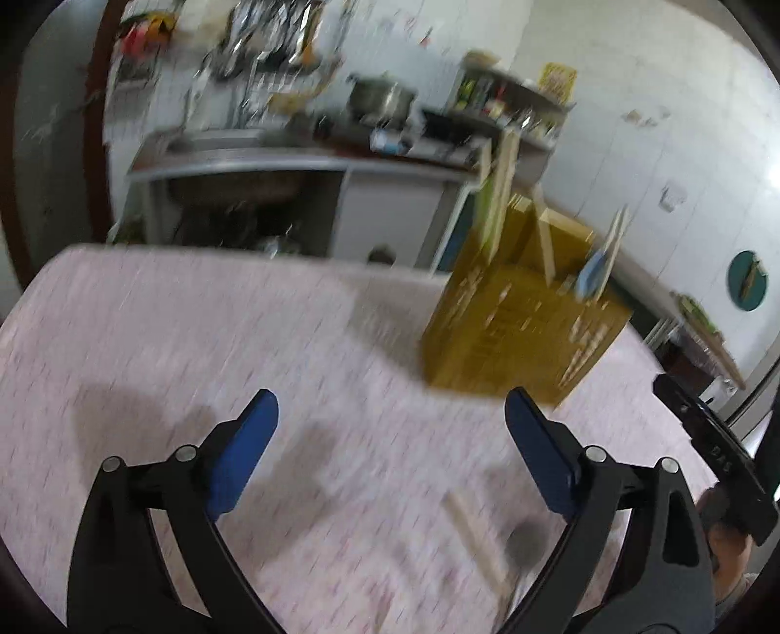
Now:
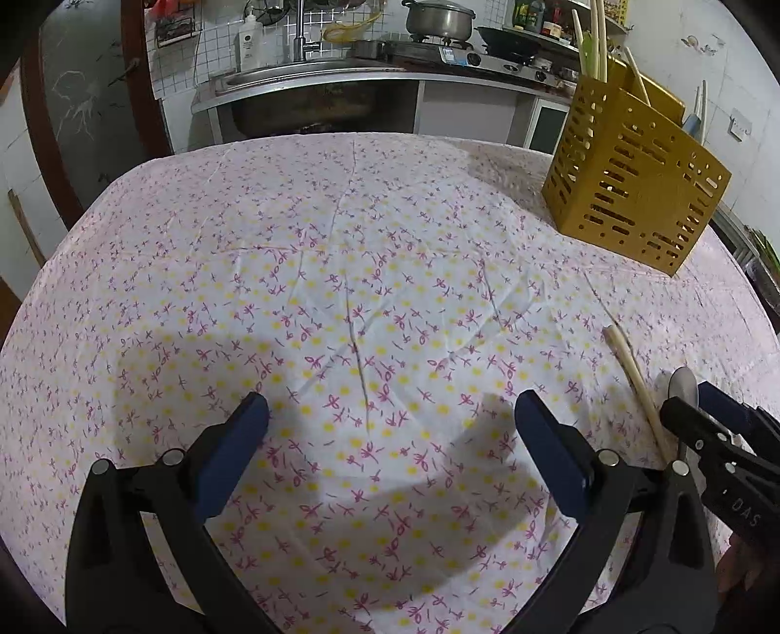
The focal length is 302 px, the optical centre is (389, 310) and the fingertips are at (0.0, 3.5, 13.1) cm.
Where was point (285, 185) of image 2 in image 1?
[181, 334]
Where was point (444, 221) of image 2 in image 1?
[307, 398]
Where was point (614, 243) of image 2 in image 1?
[488, 391]
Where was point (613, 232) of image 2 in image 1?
[485, 383]
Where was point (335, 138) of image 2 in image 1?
[233, 270]
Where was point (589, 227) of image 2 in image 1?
[458, 384]
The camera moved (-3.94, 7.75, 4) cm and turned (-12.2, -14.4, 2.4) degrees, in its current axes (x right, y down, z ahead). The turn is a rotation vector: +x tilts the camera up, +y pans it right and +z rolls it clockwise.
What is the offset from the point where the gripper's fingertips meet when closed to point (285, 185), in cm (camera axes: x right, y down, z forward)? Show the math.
Same point in image 1: (181, 334)
Lens distortion: too large to triangulate
Depth ≈ 21.3 cm
Right of the camera ≈ -8.2 cm
Down from the camera ≈ -9.9 cm
From the fingertips = (right, down, depth) - fingertips = (-8.2, -9.9, 21.3) - (0.0, 3.5, 13.1) = (-8.2, -13.4, 8.2) cm
Is that point where the fingertips would close? no
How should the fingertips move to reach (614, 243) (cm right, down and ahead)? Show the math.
Same point in image 1: (488, 391)
Lens distortion: too large to triangulate
Depth ≈ 20.0 cm
Right of the camera ≈ 19.3 cm
Down from the camera ≈ -5.7 cm
From the fingertips = (right, down, depth) - fingertips = (19.3, -5.7, 20.0) - (0.0, 3.5, 13.1) = (19.3, -9.2, 6.9) cm
Is that point where the fingertips would close? no
